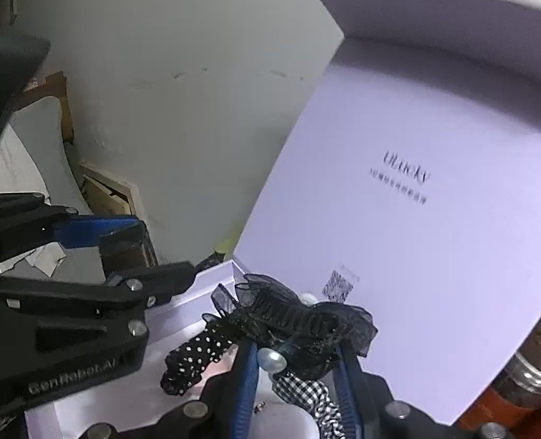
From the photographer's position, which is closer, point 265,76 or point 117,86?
point 265,76

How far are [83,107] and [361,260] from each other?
3.149 ft

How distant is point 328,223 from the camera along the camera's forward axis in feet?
0.730

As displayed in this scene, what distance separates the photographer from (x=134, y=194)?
78.3 centimetres

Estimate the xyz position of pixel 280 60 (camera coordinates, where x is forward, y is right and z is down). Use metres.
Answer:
(0.368, 0.009, -0.200)

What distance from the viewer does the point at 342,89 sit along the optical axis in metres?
0.235

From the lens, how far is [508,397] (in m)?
0.144

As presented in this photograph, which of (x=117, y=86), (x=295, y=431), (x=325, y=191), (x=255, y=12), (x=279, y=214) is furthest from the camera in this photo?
(x=117, y=86)

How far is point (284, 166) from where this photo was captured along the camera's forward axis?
26.5cm

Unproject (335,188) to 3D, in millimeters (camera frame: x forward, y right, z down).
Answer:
(223, 45, -23)

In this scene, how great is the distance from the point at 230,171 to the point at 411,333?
40.6cm

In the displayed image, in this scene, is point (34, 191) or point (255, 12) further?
point (34, 191)

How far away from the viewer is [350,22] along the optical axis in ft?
0.721

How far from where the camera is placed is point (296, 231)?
243 millimetres

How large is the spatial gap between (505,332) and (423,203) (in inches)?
3.44

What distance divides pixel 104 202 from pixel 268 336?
0.949 m

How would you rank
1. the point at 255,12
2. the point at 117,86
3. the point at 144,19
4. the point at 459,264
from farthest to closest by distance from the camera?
1. the point at 117,86
2. the point at 144,19
3. the point at 255,12
4. the point at 459,264

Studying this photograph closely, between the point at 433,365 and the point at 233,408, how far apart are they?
129 mm

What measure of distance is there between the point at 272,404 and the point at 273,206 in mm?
154

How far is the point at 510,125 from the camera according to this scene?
5.50 inches

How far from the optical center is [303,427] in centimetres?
18.0

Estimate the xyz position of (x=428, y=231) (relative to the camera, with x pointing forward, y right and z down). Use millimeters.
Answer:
(169, 90, 5)

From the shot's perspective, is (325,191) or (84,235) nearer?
(84,235)
